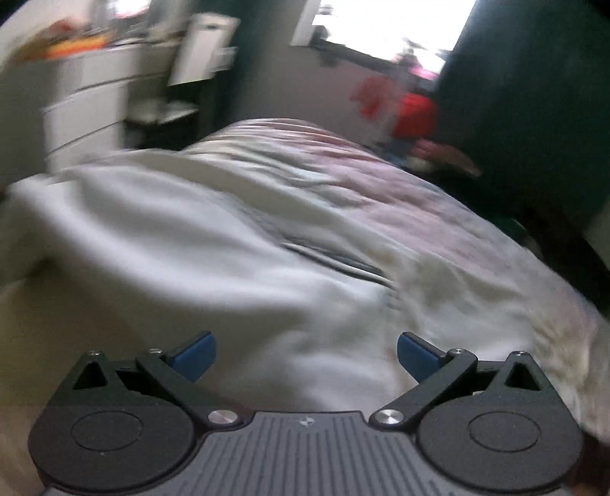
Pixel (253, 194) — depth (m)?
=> approx. 0.36 m
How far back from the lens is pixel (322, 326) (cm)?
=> approx. 24 cm
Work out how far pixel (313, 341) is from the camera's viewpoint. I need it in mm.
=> approx. 222 mm
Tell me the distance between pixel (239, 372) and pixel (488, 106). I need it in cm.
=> approx. 183 cm
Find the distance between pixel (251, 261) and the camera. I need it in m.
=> approx. 0.26 m
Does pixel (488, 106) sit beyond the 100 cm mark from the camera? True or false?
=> true
